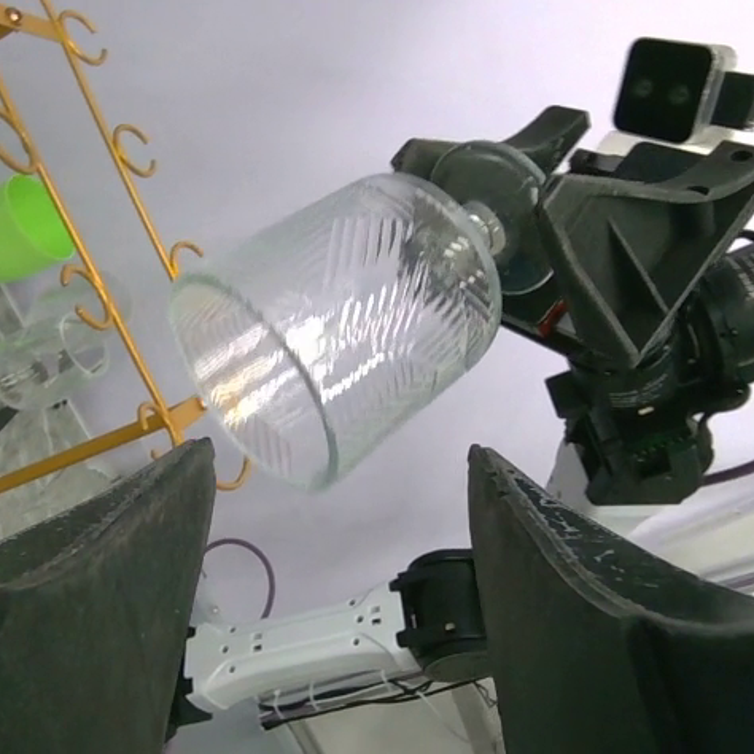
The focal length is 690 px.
Query: What is the fingertip distance to the ribbed bowl seen at 347,317, in cm?
Result: I'd put it at 3.2cm.
